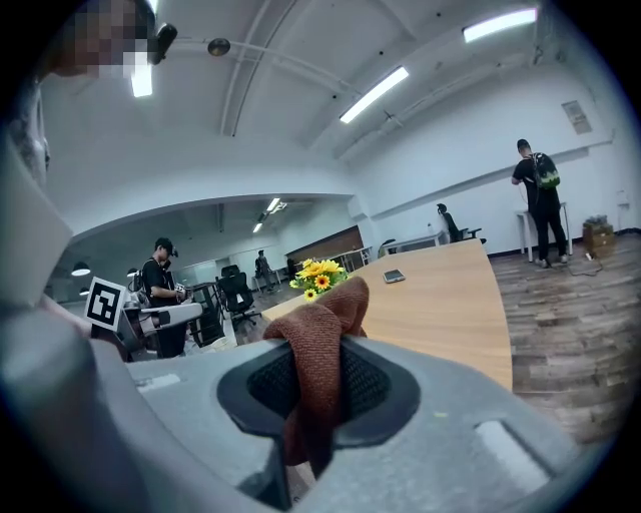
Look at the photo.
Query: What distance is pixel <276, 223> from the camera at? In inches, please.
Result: 217.2 inches.
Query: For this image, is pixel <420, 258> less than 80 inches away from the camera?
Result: Yep.
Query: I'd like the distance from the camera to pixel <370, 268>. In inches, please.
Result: 41.0 inches.
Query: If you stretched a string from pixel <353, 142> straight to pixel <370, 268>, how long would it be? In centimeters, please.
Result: 330.5 centimeters.
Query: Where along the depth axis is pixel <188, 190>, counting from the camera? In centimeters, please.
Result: 158.0 centimeters.
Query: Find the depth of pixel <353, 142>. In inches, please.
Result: 115.4 inches.
